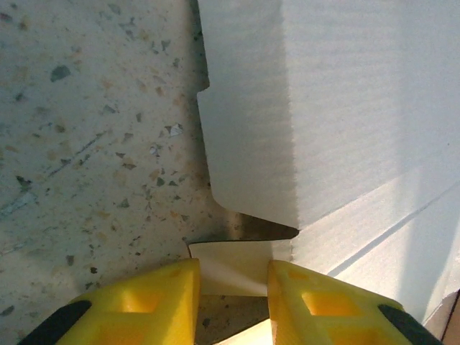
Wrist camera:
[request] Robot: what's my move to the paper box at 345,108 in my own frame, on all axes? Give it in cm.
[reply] 3.7 cm to the right / 5.0 cm up / 2.6 cm forward
